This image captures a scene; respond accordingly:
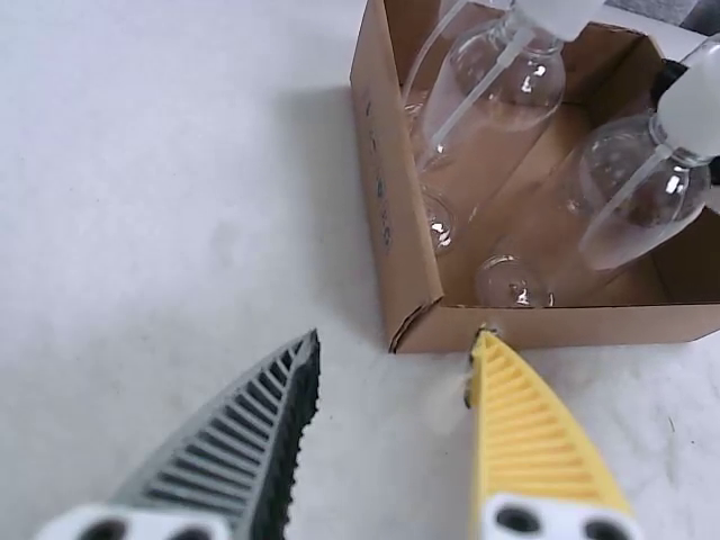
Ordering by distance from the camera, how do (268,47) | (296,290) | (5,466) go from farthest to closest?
(268,47), (296,290), (5,466)

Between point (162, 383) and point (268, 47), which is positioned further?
point (268, 47)

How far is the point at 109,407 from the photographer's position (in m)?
0.179

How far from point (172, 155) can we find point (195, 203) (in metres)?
0.029

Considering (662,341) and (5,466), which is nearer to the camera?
(5,466)

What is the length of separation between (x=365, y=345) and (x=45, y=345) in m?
0.118

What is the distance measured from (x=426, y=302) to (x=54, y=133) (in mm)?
188

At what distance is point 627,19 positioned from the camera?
40.5cm

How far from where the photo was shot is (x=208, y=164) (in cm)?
23.8

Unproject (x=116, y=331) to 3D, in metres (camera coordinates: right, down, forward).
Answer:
(-0.093, 0.022, 0.193)

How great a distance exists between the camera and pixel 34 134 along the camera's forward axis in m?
0.232

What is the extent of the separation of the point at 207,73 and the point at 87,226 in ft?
0.352

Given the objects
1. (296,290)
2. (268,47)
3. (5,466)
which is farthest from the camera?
(268,47)

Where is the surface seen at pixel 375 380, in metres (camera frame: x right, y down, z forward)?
(0.005, 0.043, 0.199)

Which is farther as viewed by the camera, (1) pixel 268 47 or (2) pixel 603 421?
(1) pixel 268 47

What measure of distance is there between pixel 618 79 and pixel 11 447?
0.366 m

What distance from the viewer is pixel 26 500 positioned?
0.161m

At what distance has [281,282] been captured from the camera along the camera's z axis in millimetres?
213

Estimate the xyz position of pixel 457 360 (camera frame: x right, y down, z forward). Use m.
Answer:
(0.040, 0.037, 0.212)

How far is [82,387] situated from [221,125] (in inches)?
5.39

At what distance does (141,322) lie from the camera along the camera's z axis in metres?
0.196

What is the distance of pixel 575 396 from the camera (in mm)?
220

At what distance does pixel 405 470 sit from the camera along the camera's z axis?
18.5 centimetres
